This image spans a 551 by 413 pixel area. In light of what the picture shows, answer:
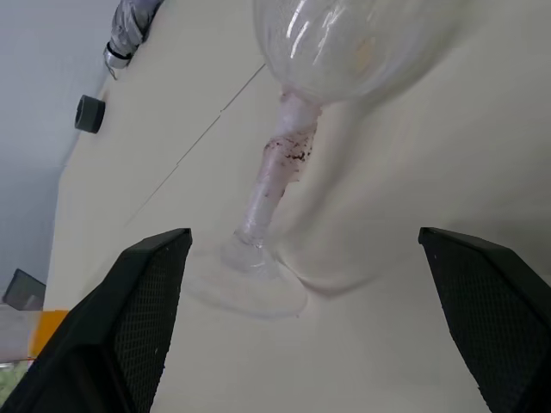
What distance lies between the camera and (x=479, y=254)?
0.074m

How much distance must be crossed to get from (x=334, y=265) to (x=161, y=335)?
0.320 ft

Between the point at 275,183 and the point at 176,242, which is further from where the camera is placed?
the point at 275,183

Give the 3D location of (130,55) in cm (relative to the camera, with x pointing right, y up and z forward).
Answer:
(-21.6, 23.4, 51.8)

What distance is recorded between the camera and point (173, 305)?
86 mm

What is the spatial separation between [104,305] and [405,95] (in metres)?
0.137

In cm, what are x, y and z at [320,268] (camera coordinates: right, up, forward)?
(2.4, -3.0, 16.4)

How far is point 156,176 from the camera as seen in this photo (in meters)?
0.360

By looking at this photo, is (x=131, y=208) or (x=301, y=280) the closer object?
(x=301, y=280)

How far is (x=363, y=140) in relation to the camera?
15.6cm

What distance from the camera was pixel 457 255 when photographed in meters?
0.083

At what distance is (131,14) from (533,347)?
0.539m

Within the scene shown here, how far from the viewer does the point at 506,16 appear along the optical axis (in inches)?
4.66

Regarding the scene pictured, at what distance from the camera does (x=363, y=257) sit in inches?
5.69

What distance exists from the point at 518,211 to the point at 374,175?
57 mm

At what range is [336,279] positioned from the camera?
0.156m

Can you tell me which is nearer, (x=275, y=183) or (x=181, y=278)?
(x=181, y=278)

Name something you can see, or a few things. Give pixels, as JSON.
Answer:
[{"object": "clear colourless stemmed wine glass", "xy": [293, 102]}]
